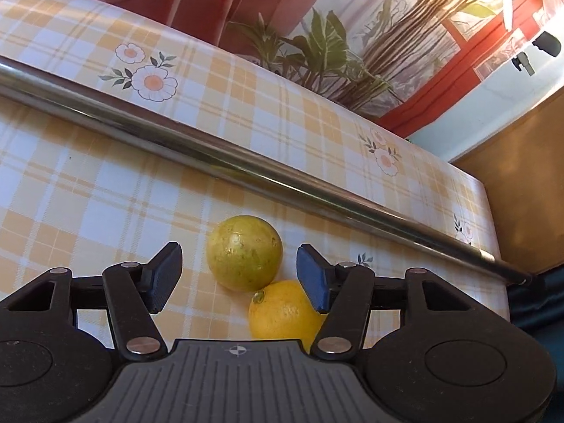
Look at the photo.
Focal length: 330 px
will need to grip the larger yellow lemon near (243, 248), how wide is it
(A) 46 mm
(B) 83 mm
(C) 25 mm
(A)
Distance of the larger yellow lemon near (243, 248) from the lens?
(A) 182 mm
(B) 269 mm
(A)
